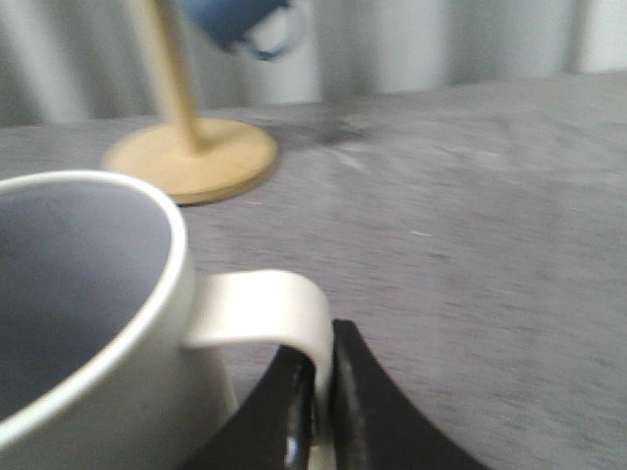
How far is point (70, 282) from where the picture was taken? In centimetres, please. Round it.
About 13 cm.
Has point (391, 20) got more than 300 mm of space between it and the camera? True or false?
True.
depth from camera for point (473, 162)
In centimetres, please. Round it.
About 37 cm.
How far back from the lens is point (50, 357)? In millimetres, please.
About 134 mm.
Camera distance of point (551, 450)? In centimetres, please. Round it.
About 18 cm.
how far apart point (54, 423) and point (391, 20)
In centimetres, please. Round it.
About 52 cm.
